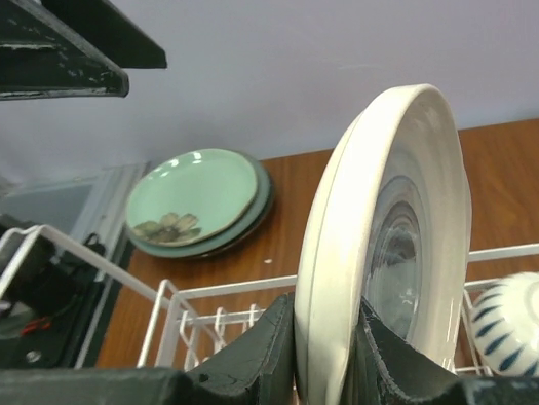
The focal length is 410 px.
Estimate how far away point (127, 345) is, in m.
0.514
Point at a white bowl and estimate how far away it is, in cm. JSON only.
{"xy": [535, 328], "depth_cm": 32.2}
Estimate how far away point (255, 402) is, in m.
0.068
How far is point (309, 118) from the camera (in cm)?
67.8
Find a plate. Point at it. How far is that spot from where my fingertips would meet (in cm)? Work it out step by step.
Where the fingertips would meet: at (323, 301), depth ≈ 14.9 cm
Plate: at (201, 190), depth ≈ 61.6 cm
Forward = object depth - fingertip depth = 61.6 - 14.9 = 46.7 cm
Right of the fingertips ≈ -19.1 cm
Down from the fingertips ≈ -11.3 cm
Total distance = sqrt(forward^2 + right^2 + down^2) = sqrt(46.7^2 + (-19.1)^2 + (-11.3)^2) = 51.7 cm
